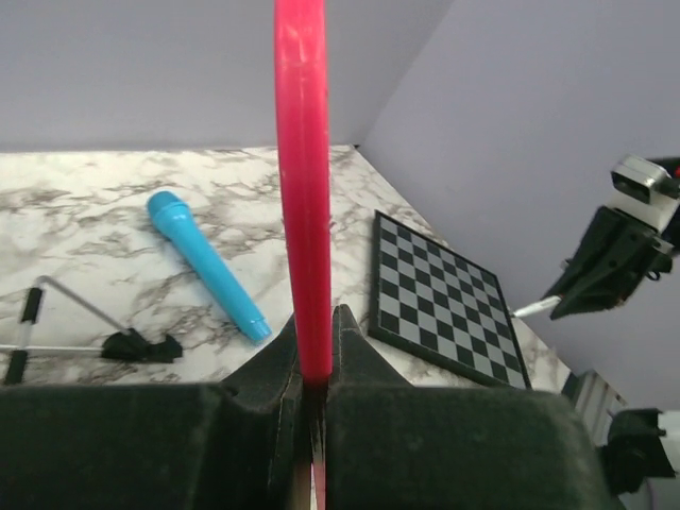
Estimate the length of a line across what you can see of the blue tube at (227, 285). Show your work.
Actual span ≈ 23.0 cm
Endpoints: (154, 195), (268, 335)
Apparent span = √((268 - 154)² + (335 - 195)²) = 181 px
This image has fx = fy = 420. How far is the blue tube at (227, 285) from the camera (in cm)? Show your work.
Distance from the camera = focal length · actual span / apparent span = 420 · 23.0 / 181 = 53.4 cm
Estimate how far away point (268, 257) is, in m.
0.613
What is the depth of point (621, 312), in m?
0.811
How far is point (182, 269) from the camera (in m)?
0.520
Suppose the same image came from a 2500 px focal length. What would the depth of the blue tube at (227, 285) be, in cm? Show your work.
Distance from the camera = focal length · actual span / apparent span = 2500 · 23.0 / 181 = 317.7 cm
